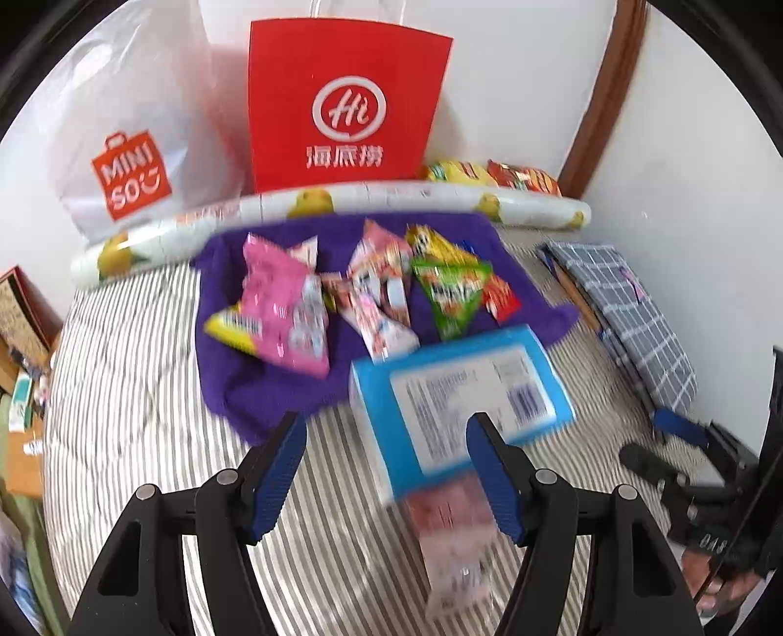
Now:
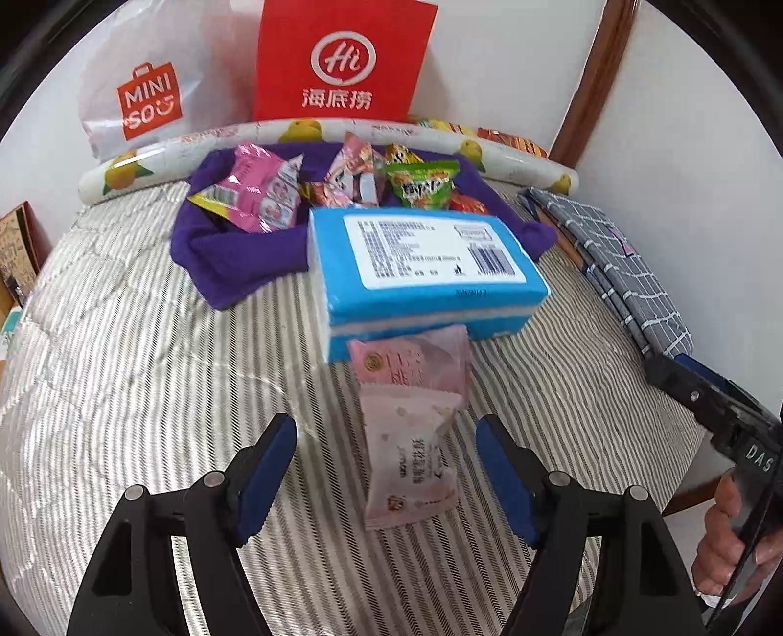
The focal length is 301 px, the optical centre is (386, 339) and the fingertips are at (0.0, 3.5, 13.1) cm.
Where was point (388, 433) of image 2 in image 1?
[443, 567]
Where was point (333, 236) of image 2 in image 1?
[384, 408]
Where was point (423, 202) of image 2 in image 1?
[455, 310]
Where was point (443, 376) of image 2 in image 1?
[481, 511]
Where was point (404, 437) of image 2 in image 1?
[455, 569]
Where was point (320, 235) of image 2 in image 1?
[371, 409]
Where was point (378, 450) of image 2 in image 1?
[436, 579]
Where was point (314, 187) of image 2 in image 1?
[339, 294]
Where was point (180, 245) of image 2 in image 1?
[216, 398]
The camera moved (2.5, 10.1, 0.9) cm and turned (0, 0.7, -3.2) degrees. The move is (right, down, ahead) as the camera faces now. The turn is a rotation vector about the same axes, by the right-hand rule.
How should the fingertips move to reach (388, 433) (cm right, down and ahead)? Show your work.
In image 1: (443, 567)
Lens distortion: too large to triangulate
Depth ≈ 13.9 cm
Right of the camera ≈ 0.1 cm
Down from the camera ≈ 4.5 cm
From the fingertips = (right, down, depth) - fingertips = (0.1, 4.5, 13.9) - (0.0, 3.5, 13.1) = (0.1, 1.0, 0.8) cm
Is that point where the fingertips would close? maybe
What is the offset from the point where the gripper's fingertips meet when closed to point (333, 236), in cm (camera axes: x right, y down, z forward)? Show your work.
In image 1: (384, 408)
Lens distortion: small
With the camera's turn undone = (384, 408) rotated by (0, -0.7, 3.2) degrees = (376, 408)
Parallax in y = 408 - 236 = 172 px
Pixels from centre = 408 - 339 = 69 px
Depth = (focal length × move down - pixels from centre × move ahead) / parallax = (301 × 10.1 - 69 × 0.9) / 172 = (3040.1 - 62.1) / 172 = 2978 / 172 = 17.3 cm
Right of the camera ≈ -3.2 cm
Down from the camera ≈ -6.3 cm
From the fingertips = (right, down, depth) - fingertips = (-3.2, -6.3, 17.3) - (0.0, 3.5, 13.1) = (-3.2, -9.8, 4.2) cm
Is that point where the fingertips would close? no
